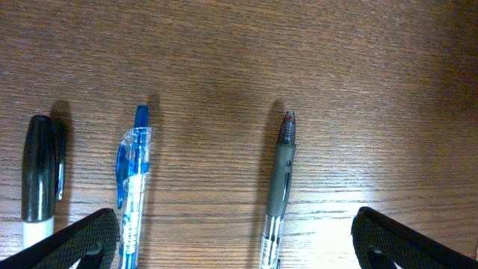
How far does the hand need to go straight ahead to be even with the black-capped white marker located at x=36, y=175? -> 2 cm or so.
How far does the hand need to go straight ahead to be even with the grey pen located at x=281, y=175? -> 3 cm or so.
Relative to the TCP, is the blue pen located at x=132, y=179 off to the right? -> no
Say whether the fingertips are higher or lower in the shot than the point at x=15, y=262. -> In the shot, the fingertips appear higher than the point at x=15, y=262.
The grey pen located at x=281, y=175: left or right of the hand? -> Right, judging by the image.
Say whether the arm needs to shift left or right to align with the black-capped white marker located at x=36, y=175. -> For the black-capped white marker located at x=36, y=175, it's left.
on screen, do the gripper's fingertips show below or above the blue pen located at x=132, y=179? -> In the camera image, the gripper's fingertips are below the blue pen located at x=132, y=179.
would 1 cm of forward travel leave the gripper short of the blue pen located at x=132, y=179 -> yes
